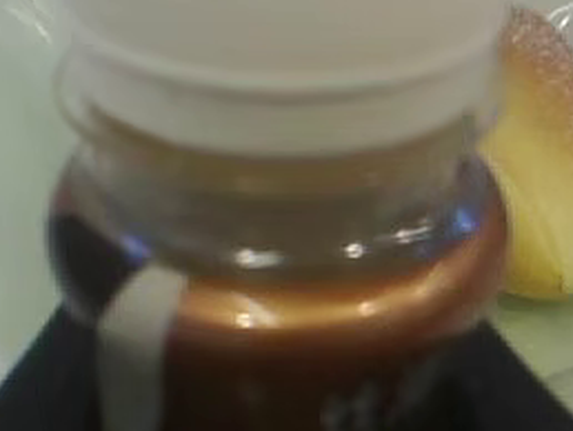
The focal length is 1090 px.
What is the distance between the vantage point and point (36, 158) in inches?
11.12

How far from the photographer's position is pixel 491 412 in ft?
0.306

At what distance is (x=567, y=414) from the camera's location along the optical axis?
9.6 centimetres

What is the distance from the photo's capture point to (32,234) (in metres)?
0.268

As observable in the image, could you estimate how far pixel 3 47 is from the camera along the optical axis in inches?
11.34

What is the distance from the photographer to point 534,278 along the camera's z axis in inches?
10.27

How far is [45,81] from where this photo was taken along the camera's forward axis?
297mm
